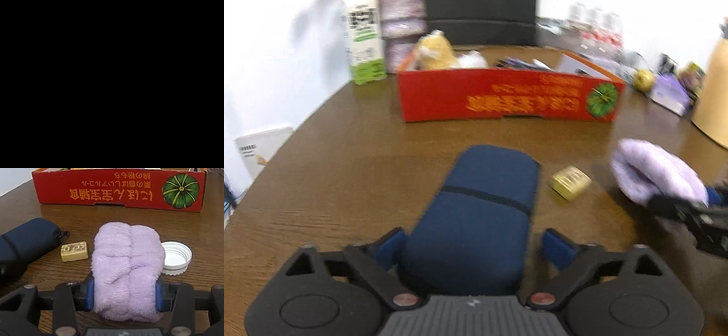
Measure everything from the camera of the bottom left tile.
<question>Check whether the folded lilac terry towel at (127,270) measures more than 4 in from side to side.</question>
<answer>no</answer>
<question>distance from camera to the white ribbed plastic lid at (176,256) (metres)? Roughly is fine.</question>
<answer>about 0.19 m</answer>
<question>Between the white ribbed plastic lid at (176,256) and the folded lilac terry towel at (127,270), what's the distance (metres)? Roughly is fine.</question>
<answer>about 0.09 m</answer>
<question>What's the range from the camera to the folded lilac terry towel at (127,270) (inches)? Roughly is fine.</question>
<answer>about 5 in</answer>
